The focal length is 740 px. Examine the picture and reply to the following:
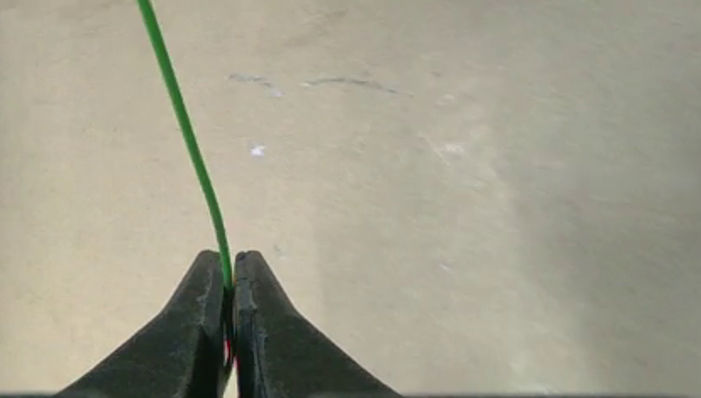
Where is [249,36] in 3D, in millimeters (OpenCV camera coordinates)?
(-37, -58, 261)

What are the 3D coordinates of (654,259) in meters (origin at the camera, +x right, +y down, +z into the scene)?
(0.065, 0.013, 0.173)

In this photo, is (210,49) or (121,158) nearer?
(210,49)

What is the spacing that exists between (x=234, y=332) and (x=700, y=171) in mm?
115

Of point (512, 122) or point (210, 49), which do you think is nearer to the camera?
point (512, 122)

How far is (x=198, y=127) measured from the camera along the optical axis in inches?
10.68

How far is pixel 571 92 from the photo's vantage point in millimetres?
188

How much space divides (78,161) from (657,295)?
243 millimetres

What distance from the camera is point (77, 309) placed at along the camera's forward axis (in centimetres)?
30.6

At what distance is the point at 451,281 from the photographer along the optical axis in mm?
201

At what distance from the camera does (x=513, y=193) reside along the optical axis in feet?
0.636

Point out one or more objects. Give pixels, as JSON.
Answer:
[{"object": "very thin green cable", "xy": [158, 43]}]

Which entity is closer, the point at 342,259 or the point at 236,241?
the point at 342,259

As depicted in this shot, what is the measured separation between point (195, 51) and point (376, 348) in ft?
0.446

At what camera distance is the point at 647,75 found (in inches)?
7.02

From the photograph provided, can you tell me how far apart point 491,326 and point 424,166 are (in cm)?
4.7

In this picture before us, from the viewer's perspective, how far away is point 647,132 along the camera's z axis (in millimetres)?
177

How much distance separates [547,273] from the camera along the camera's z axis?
0.611 ft
